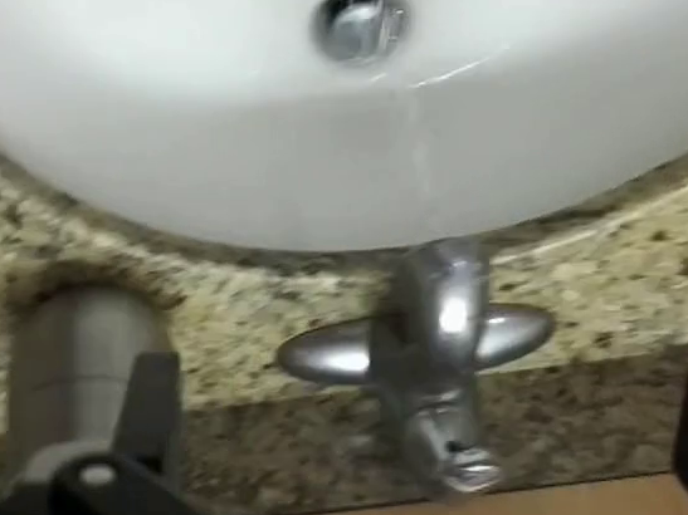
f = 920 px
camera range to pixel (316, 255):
49 cm
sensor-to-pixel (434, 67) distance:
42 cm
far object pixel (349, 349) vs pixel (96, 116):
pixel (349, 349)
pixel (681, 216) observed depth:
48 cm
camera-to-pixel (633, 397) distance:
55 cm
